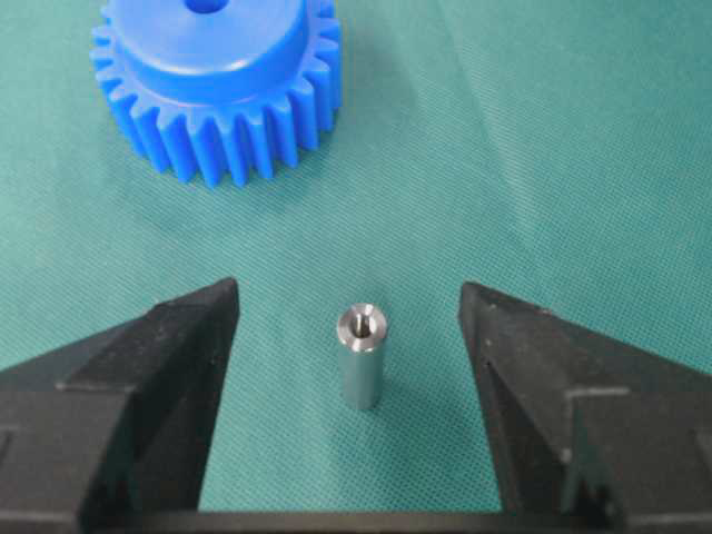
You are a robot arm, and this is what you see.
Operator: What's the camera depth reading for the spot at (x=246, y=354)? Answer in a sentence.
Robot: I'd say 21.3 centimeters.
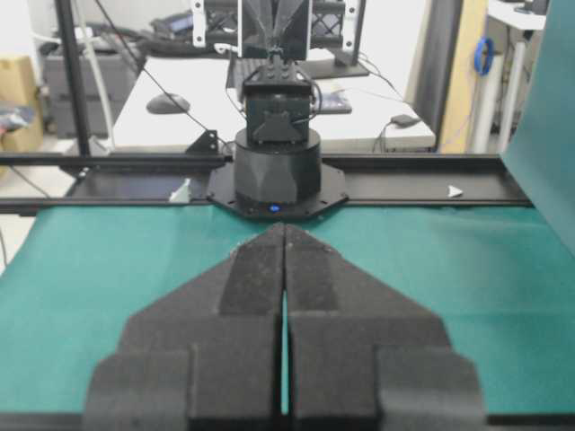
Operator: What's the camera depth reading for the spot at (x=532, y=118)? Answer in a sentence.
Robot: I'd say 81.1 centimeters.
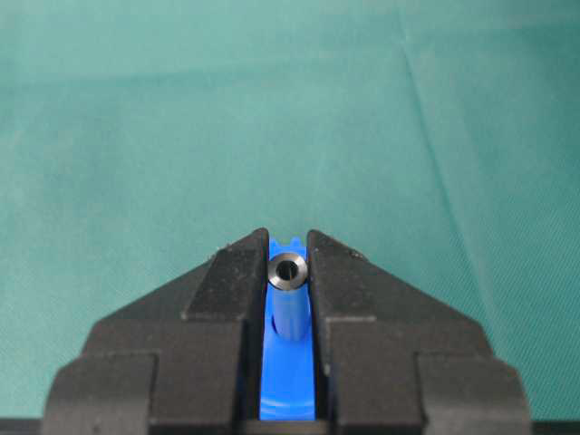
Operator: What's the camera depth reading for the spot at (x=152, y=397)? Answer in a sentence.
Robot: I'd say 7.8 centimeters.
